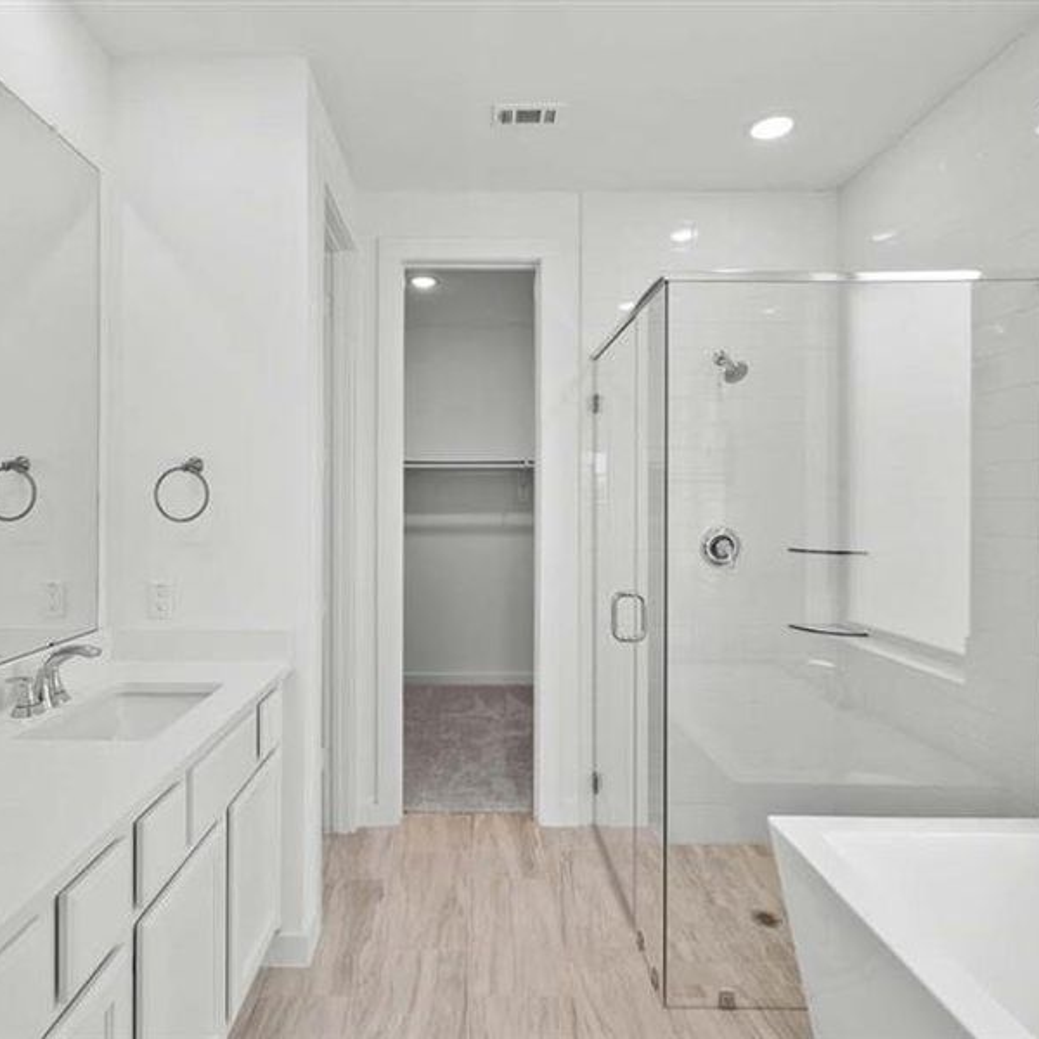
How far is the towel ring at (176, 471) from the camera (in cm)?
240.1
